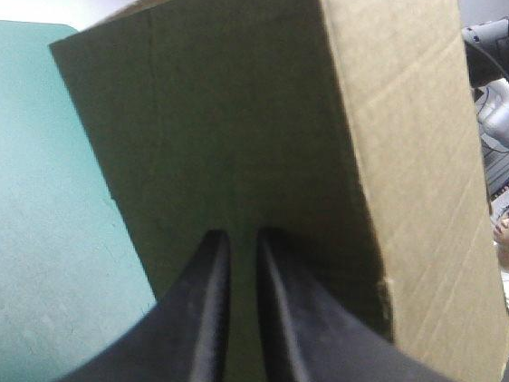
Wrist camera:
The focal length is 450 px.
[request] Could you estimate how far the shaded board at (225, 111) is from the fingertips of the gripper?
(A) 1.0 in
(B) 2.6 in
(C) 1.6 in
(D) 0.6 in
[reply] (C) 1.6 in
